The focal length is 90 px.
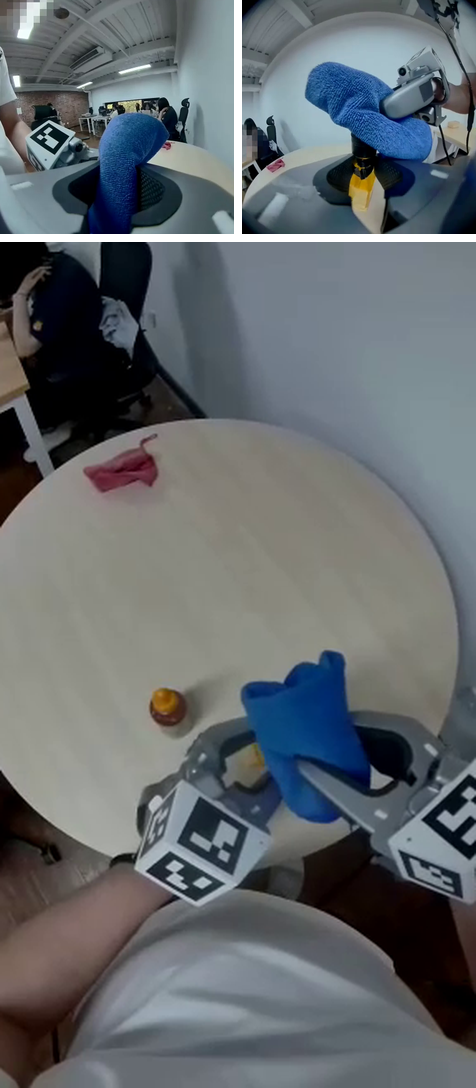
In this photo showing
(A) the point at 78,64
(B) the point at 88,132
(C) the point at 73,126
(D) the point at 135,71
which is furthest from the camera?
(C) the point at 73,126

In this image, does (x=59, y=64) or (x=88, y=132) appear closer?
(x=59, y=64)

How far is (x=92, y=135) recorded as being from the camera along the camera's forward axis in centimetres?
369.4

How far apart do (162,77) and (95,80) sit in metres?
3.636

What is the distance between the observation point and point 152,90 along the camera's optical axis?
3.730 meters

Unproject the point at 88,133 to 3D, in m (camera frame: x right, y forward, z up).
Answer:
(-1.361, 3.956, -0.785)

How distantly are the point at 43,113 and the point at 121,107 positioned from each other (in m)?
2.352

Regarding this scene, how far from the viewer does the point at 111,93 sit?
4814 mm

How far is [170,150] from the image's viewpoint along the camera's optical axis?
0.631 meters

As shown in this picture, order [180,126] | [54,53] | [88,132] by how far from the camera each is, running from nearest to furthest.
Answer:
1. [180,126]
2. [54,53]
3. [88,132]

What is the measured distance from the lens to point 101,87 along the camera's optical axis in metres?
5.067

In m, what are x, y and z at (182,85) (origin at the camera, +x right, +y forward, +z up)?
(1.953, 2.138, 0.951)

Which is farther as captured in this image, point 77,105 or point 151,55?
point 77,105

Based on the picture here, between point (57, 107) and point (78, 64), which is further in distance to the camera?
point (57, 107)

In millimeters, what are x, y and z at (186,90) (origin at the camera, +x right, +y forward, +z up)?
(1717, 1730, 671)

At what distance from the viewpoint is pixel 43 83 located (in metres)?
3.281

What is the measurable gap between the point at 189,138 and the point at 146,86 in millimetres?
2988

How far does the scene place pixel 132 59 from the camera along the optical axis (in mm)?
3002

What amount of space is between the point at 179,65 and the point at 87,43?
8.951 feet

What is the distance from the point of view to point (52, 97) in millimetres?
3968

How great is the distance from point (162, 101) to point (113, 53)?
7.600 feet

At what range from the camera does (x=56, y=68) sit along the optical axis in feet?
8.880

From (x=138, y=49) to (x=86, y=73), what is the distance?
2217 mm
